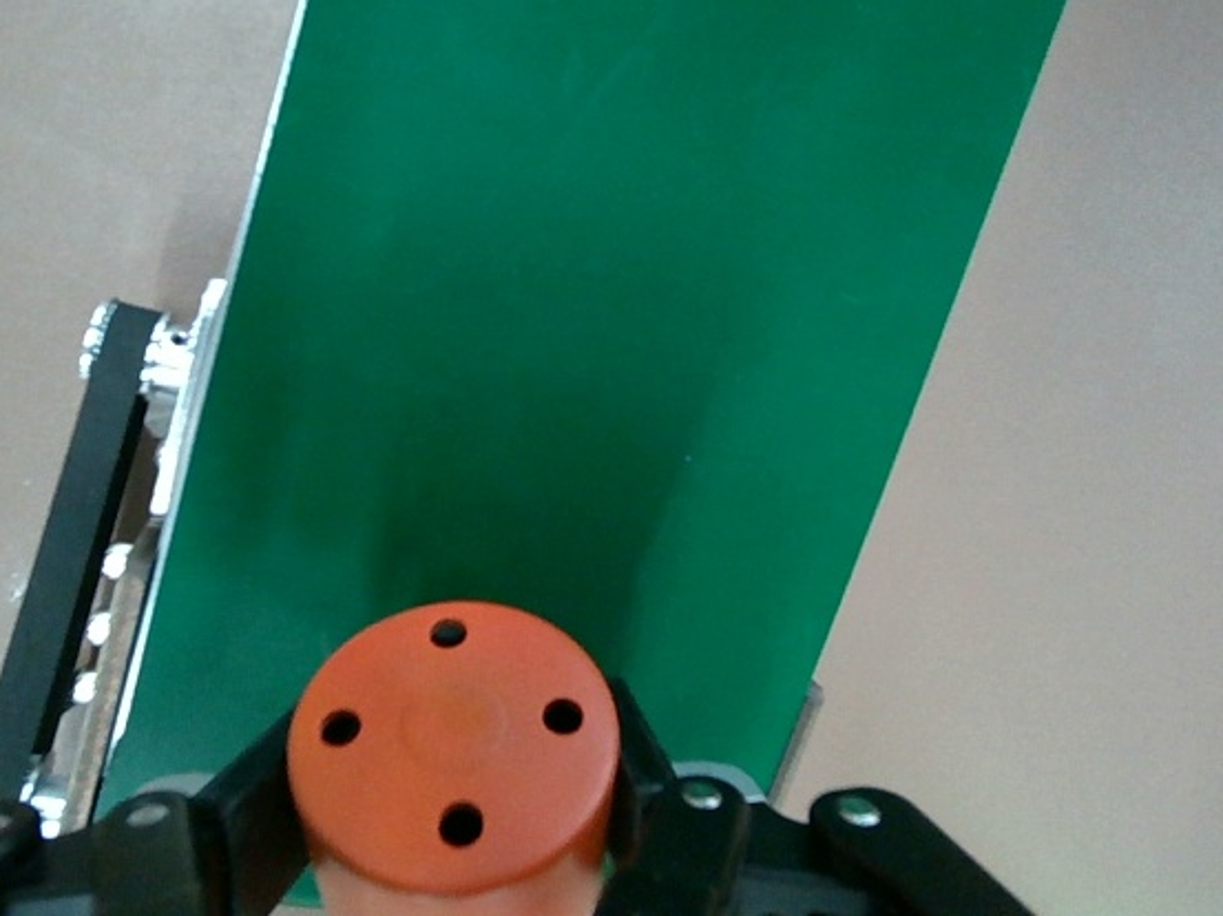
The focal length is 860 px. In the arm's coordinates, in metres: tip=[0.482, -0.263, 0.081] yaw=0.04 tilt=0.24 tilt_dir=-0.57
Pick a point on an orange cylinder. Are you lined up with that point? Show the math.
Orange cylinder: pixel (454, 740)
Spot straight below the gripper: (455, 666)
Offset right in the picture ≈ -0.007 m
Offset up in the picture ≈ 0.023 m, ignoring height (the point only appears below the landing spot because of the viewpoint)
Picture right, in the arm's axes = (cos(yaw), sin(yaw)) = (cos(0.04), sin(0.04)) = (0.999, 0.040)
Picture up, in the arm's axes = (-sin(yaw), cos(yaw)) = (-0.040, 0.999)
Move = offset right × picture right + offset up × picture up = -0.007 × (0.999, 0.040) + 0.023 × (-0.040, 0.999) = (-0.008, 0.023) m
New position = tip + move = (0.482, -0.263) + (-0.008, 0.023) = (0.474, -0.240) m
Distance to move = √((-0.008)² + 0.023²) = 0.024 m
Lined up (within 0.02 m)? 0.024 ≥ 0.02, so no
